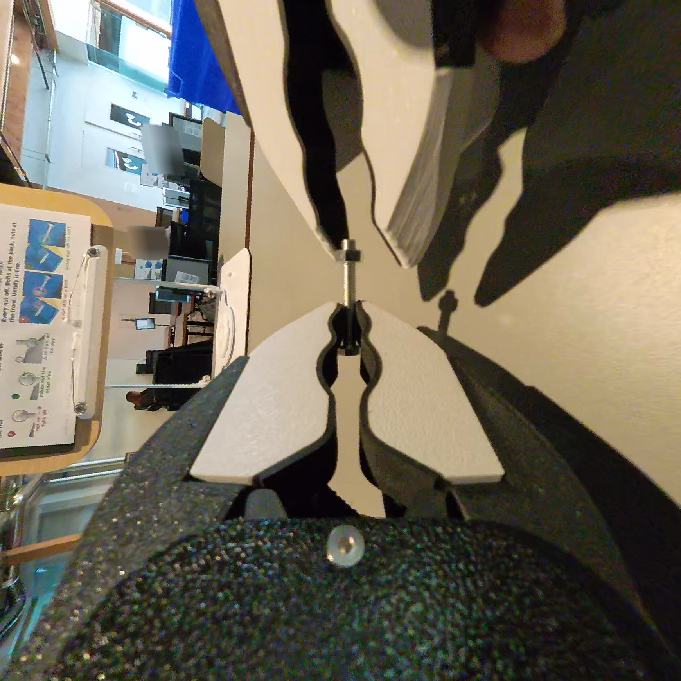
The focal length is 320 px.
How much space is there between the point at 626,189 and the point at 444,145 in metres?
0.061

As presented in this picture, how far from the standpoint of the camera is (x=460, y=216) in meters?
0.140

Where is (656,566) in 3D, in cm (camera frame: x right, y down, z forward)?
(8.5, 6.0, 8.3)

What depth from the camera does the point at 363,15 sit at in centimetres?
7.0

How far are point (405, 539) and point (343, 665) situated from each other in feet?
0.057

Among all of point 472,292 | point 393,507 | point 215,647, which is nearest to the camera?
point 215,647

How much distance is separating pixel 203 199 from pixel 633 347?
8.845 ft

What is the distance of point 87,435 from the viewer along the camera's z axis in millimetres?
404

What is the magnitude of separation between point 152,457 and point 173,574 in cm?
2.7

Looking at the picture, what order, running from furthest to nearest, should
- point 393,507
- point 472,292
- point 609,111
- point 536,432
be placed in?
point 393,507, point 472,292, point 609,111, point 536,432

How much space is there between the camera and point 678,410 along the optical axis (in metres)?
0.081

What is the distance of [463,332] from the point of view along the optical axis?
5.35 inches

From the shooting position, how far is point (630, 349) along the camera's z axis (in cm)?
8.9

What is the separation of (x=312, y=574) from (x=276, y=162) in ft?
0.395

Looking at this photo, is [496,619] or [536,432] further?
[536,432]

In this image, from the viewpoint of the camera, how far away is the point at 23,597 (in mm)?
5140

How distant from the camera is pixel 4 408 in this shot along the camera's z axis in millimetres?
374

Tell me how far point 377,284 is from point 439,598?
0.159m

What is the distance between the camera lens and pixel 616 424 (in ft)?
0.299

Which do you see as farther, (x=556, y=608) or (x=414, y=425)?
(x=414, y=425)

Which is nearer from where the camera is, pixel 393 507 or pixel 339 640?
pixel 339 640

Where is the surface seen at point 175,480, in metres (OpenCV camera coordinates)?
(-0.033, 0.028, 0.064)

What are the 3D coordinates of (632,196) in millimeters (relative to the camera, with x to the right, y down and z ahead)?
(87, -43, 89)
